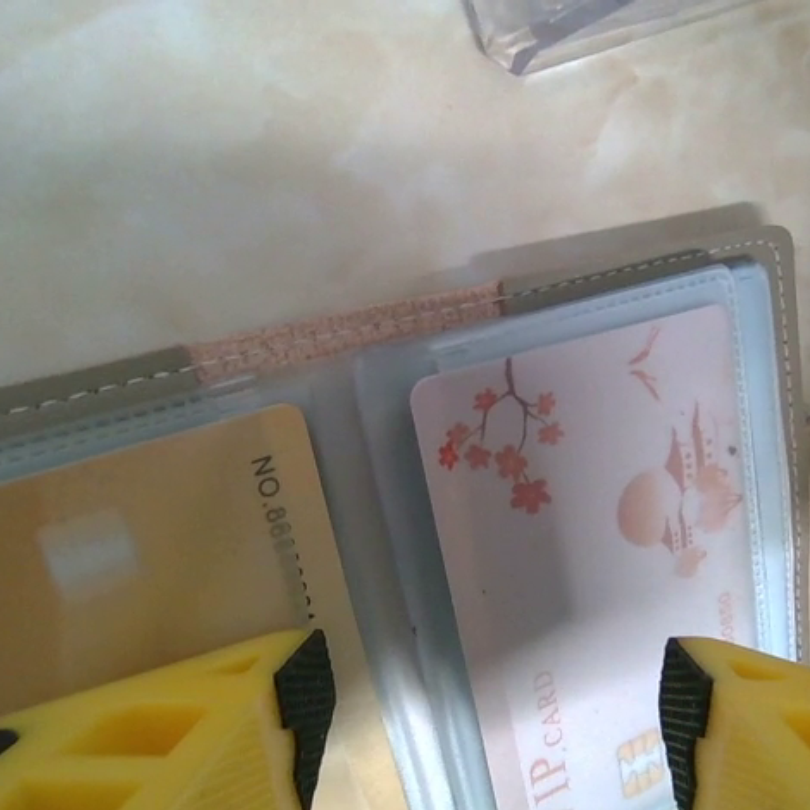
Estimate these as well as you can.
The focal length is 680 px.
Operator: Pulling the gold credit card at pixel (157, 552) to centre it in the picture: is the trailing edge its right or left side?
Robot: left
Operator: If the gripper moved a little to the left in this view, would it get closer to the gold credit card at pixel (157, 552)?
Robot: yes
